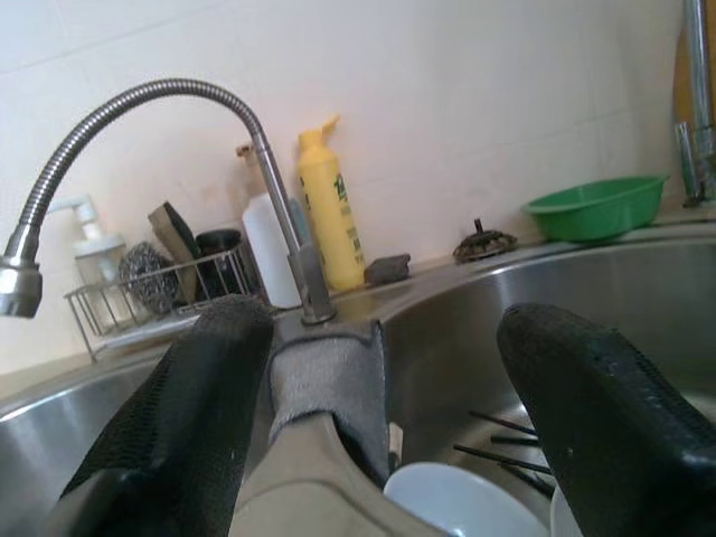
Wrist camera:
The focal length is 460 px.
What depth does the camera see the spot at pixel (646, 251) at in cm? 42.8
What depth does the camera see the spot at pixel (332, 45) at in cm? 51.7
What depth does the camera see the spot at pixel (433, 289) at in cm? 48.0
